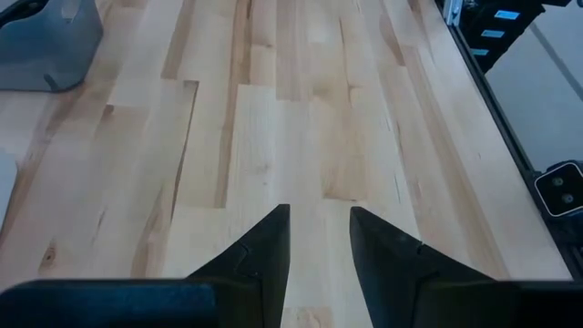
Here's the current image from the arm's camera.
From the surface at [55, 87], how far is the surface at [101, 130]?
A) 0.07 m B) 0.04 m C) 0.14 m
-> A
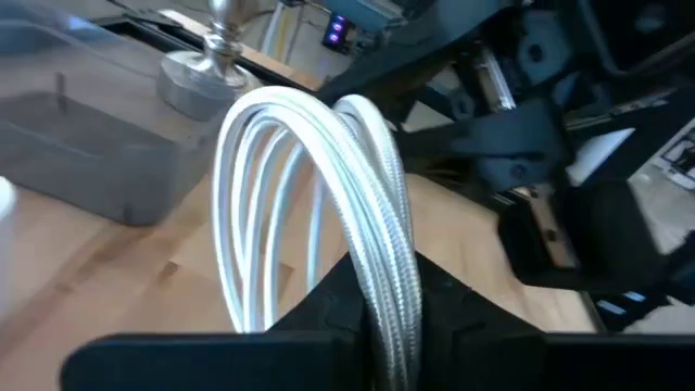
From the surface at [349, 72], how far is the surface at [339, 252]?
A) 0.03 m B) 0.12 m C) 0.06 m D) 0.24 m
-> D
